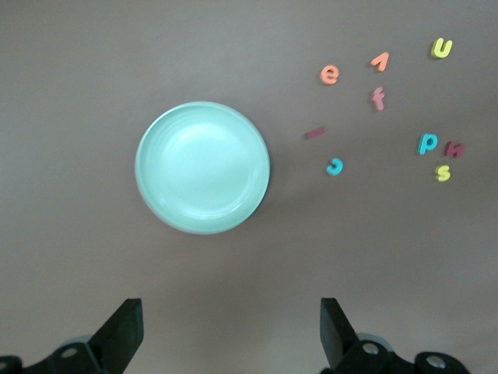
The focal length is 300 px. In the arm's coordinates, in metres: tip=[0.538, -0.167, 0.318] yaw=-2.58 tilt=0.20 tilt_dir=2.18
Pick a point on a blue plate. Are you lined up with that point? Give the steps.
Blue plate: at (203, 160)
Spot straight below the gripper: (242, 172)
Error right in the image ≈ -0.059 m
Error up in the image ≈ 0.021 m
Image right, in the arm's axes = (cos(yaw), sin(yaw)) = (cos(-2.58), sin(-2.58)) = (-0.846, -0.533)
Image up, in the arm's axes = (-sin(yaw), cos(yaw)) = (0.533, -0.846)
Move = error right × image right + error up × image up = -0.059 × (-0.846, -0.533) + 0.021 × (0.533, -0.846) = (0.061, 0.014) m
Target = tip + move = (0.538, -0.167) + (0.061, 0.014) = (0.599, -0.153) m
Length of the move = √(0.061² + 0.014²) = 0.063 m
Lined up (within 0.02 m)? 0.063 ≥ 0.02, so no
